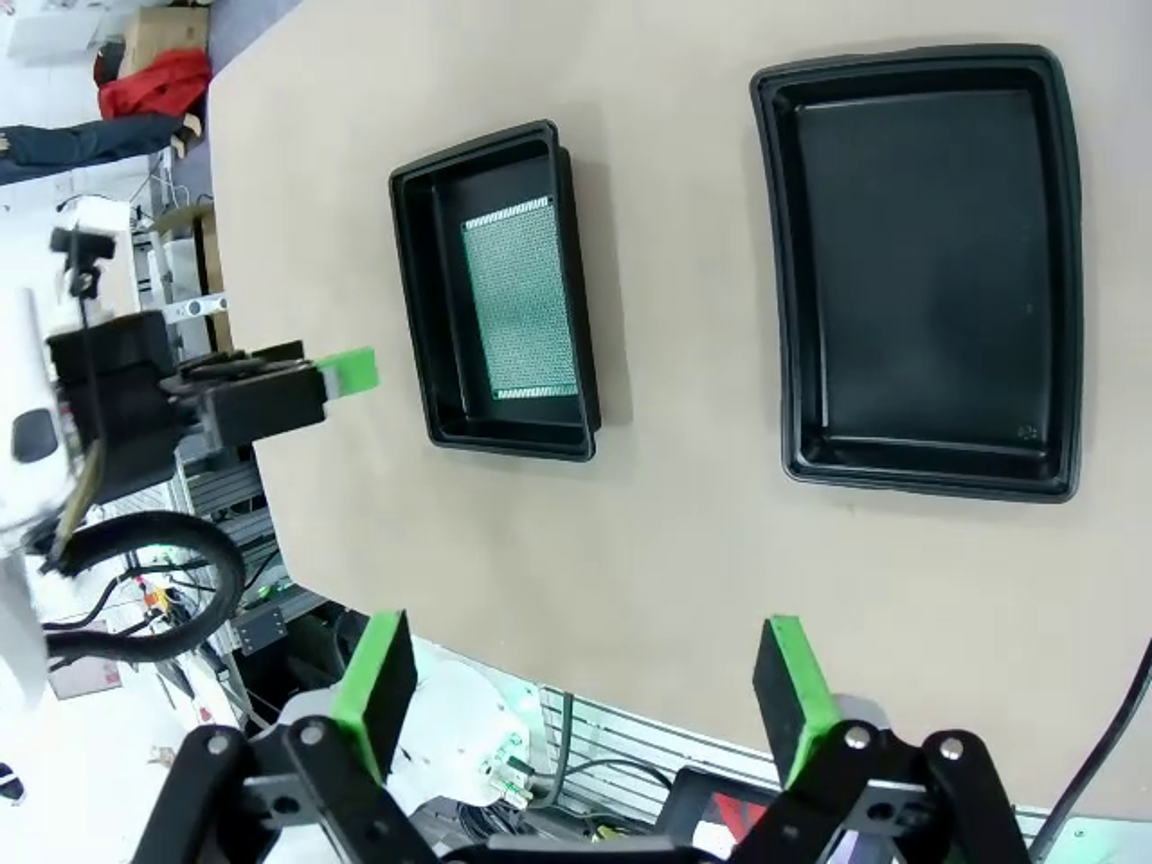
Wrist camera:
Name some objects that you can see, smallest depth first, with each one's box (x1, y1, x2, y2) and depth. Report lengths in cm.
- black plastic tray: [751, 45, 1082, 502], 24.6 cm
- green perforated circuit board: [463, 198, 578, 400], 38.5 cm
- black plastic tray: [391, 121, 601, 461], 39.4 cm
- black plastic tray: [653, 767, 778, 846], 58.6 cm
- cardboard box: [119, 7, 209, 77], 177.3 cm

